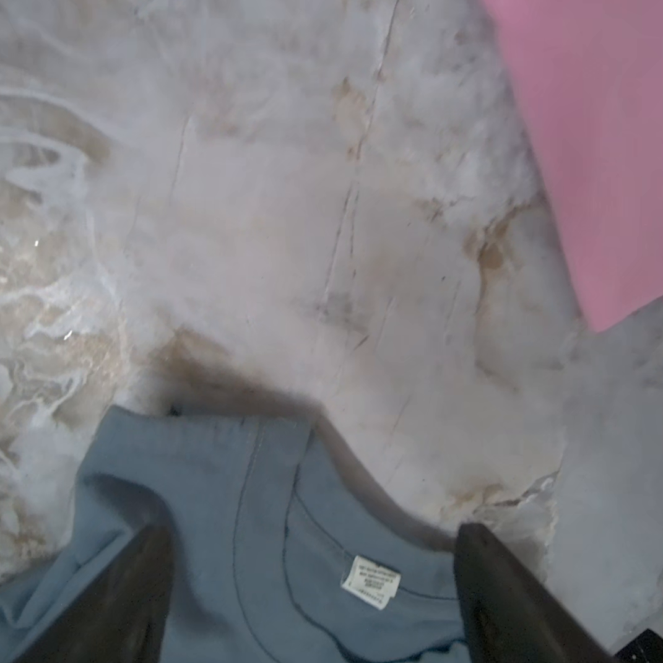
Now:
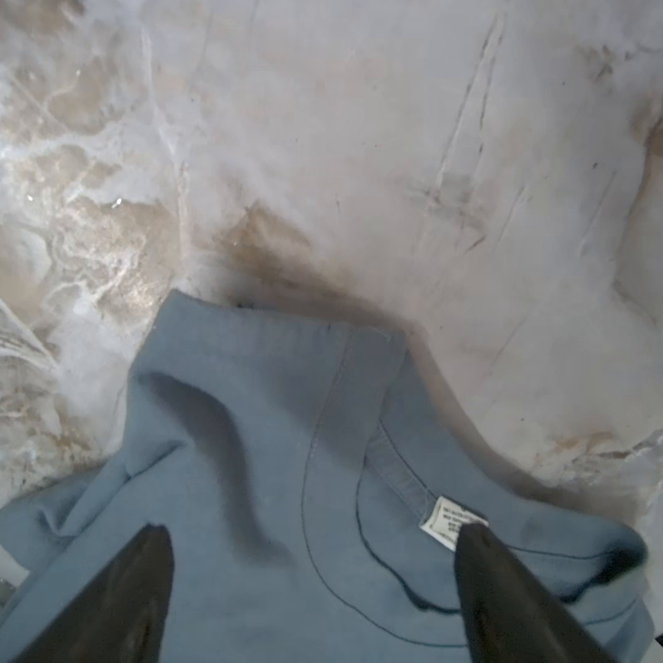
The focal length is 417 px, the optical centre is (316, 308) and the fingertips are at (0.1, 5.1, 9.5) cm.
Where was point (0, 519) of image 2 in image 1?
out of view
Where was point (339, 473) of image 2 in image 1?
[264, 544]
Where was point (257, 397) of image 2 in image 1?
[186, 486]
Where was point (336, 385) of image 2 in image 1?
[252, 470]
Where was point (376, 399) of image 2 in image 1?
[288, 477]
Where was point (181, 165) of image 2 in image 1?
[119, 303]
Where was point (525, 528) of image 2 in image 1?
[436, 578]
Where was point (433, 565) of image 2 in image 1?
[359, 620]
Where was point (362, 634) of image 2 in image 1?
out of view
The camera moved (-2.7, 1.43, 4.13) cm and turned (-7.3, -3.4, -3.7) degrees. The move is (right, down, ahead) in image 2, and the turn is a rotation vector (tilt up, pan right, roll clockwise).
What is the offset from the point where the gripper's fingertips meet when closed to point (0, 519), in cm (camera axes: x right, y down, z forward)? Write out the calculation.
Match in image 1: out of view, so can't triangulate
Depth ≈ 17.2 cm
Right of the camera ≈ -13.1 cm
Down from the camera ≈ 8.2 cm
From the fingertips = (right, down, depth) - fingertips = (-13.1, 8.2, 17.2) - (0.1, 5.1, 9.5) = (-13.2, 3.1, 7.7) cm
Between the fingers? no
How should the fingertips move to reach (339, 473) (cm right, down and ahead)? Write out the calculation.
Match in image 1: (264, 544)
Lens distortion: small
Corrected for the turn = (264, 544) rotated by (7.3, 3.4, 3.7) degrees = (279, 474)
Parallax in x = 279 - 339 = -60 px
Pixels from centre = 279 - 316 = -37 px
Depth = (focal length × move right - pixels from centre × move ahead) / parallax = (417 × (-2.7) - (-37) × 4.13) / (-60) = (-1125.9 - (-152.81)) / (-60) = -973.09 / (-60) = 16.2 cm
Right of the camera ≈ 0.9 cm
Down from the camera ≈ 6.0 cm
From the fingertips = (right, down, depth) - fingertips = (0.9, 6.0, 16.2) - (0.1, 5.1, 9.5) = (0.8, 0.9, 6.7) cm
Between the fingers? no
